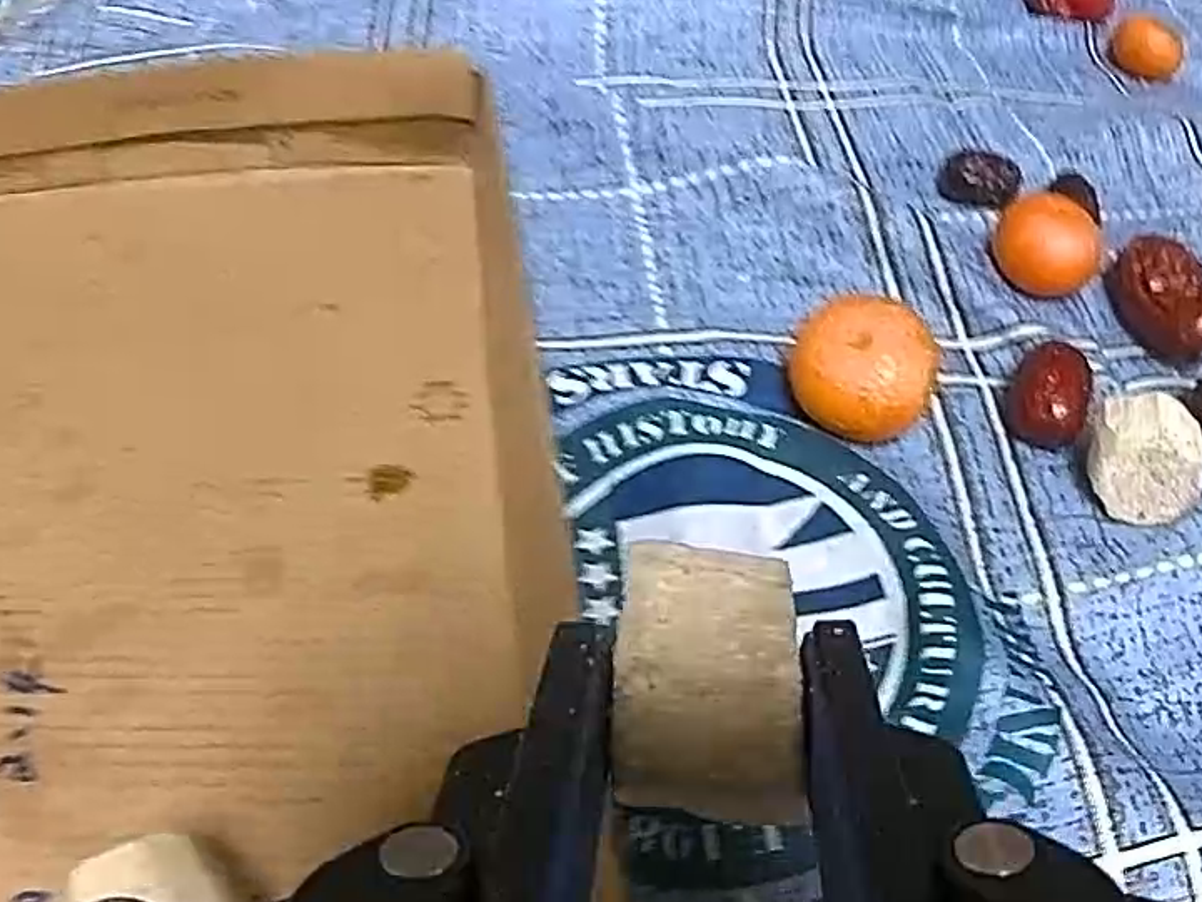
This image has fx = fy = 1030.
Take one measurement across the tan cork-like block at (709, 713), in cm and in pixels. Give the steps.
True size ≈ 3.3 cm
Edges: (709, 550), (709, 819)
Apparent size = 819 - 550 = 269 px
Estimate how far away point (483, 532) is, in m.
0.220
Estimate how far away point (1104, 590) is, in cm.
21.9
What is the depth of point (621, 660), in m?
0.113
